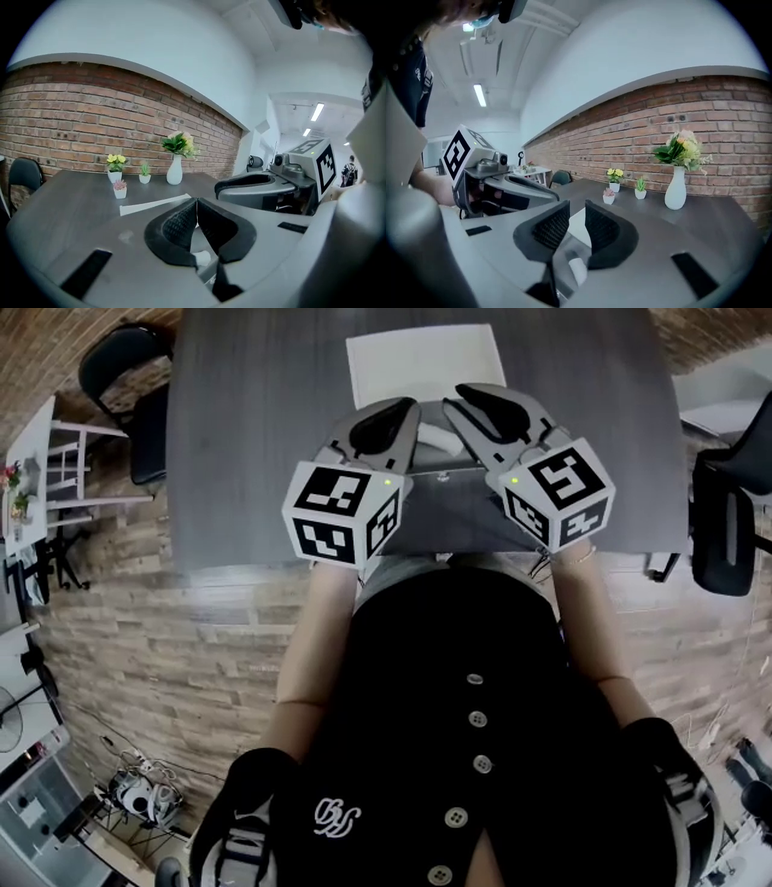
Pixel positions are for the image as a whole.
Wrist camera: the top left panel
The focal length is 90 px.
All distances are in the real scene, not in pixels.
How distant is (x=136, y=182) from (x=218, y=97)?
0.90 m

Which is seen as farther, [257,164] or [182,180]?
[257,164]

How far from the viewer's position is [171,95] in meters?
0.60

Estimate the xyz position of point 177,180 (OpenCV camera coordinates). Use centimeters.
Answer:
(-10.9, 17.5, 56.9)

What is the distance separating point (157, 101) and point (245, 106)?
110.8 centimetres

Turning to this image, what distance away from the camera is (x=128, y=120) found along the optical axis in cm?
47.9

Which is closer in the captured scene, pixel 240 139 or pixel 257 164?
pixel 257 164

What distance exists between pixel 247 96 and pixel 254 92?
1.078 feet

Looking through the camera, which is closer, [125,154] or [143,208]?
[143,208]

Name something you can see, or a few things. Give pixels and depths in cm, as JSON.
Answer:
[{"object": "green plant pot", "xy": [145, 172], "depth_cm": 48.1}, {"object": "tall white vase", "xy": [175, 170], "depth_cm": 56.2}, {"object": "yellow-flowered pot", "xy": [114, 169], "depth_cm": 37.4}]

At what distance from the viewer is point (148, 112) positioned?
1.782ft

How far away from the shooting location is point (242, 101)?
98.9 centimetres

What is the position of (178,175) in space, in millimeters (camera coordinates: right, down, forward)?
(-104, 139, 569)

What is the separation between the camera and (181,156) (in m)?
0.57

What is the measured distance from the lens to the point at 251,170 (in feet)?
3.54

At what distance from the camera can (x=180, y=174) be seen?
22.97 inches

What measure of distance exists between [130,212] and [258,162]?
1469 millimetres

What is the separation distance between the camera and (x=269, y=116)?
1.15 meters
